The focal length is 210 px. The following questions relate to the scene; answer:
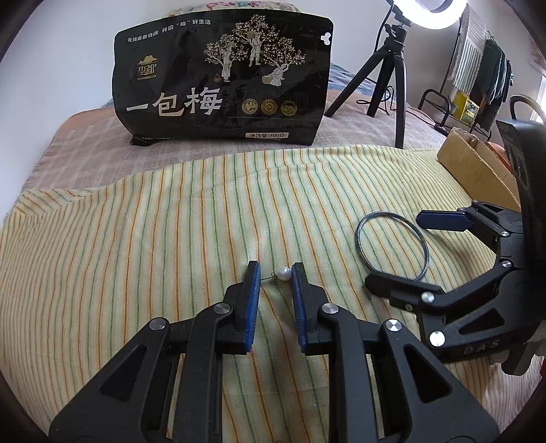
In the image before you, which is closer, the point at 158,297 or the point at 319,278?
the point at 158,297

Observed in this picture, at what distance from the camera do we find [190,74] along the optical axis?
0.164 meters

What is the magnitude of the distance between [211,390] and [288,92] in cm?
22.3

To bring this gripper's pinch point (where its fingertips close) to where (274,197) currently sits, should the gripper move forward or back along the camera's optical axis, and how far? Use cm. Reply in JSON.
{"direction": "forward", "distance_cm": 3.3}

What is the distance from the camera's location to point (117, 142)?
0.678 feet

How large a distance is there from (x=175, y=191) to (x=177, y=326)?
117mm

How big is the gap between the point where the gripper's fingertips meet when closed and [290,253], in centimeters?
1.6

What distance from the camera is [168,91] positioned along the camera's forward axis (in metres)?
0.170

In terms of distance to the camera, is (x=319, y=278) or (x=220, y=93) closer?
(x=319, y=278)

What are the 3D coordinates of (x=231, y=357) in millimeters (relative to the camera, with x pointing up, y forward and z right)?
(-74, 89, -21)

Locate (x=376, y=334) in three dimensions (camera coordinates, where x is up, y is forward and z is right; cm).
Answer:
(-4.6, 6.5, 4.0)

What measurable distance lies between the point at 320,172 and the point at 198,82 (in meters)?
0.153

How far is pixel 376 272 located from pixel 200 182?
0.148m

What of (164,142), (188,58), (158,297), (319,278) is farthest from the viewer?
(164,142)

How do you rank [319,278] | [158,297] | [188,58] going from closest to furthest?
1. [158,297]
2. [319,278]
3. [188,58]

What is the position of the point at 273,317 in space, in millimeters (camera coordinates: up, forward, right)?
(-56, 106, 0)

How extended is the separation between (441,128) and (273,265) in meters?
0.593

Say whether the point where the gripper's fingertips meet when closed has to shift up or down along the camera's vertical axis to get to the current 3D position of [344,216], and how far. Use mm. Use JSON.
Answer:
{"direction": "up", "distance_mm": 34}

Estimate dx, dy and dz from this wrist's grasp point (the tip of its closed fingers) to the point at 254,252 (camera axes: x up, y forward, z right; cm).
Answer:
(1.1, 0.0, -1.2)

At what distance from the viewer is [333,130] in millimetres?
266

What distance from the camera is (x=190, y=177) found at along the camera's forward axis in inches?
6.61

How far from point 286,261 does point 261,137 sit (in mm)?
142

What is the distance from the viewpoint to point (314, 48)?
0.507 ft

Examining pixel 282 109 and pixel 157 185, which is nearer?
pixel 157 185

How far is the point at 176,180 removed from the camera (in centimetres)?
16.4

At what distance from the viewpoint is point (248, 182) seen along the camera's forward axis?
0.172 m

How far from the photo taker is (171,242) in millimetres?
127
